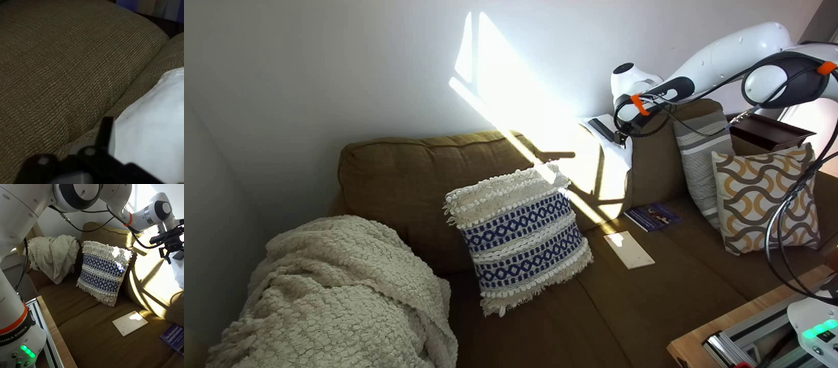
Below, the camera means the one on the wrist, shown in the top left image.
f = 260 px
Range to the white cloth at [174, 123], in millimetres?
approx. 221 mm

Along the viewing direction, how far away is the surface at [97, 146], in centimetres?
approx. 12.2 cm

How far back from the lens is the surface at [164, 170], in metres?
approx. 0.200 m

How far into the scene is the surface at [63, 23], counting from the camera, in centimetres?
approx. 42.5 cm

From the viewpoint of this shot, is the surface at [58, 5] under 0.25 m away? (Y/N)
N

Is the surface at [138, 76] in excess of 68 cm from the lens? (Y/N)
N

